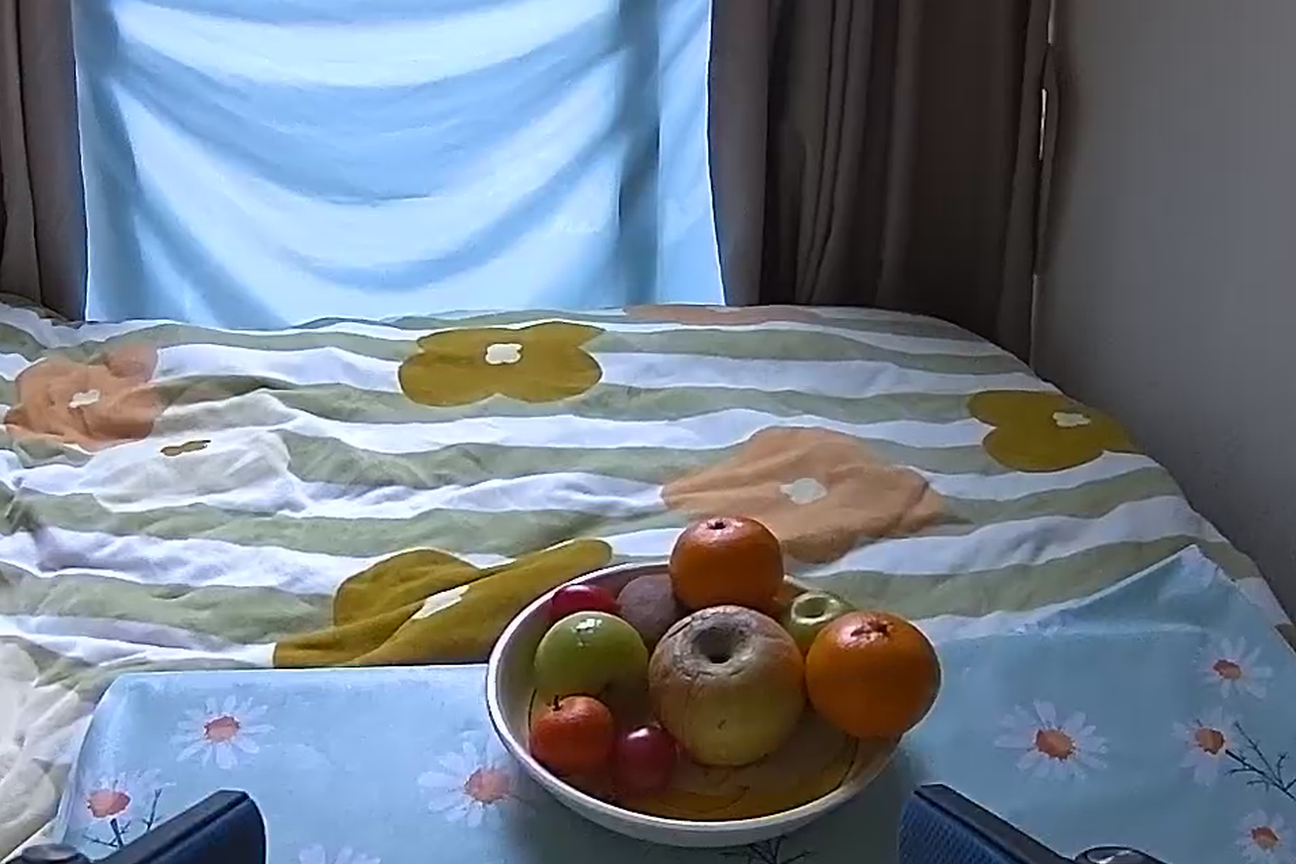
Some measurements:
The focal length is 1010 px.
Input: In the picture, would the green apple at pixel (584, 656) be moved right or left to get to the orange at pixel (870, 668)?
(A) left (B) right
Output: (B) right
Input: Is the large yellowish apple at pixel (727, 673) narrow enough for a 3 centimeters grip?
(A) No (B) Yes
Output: (A) No
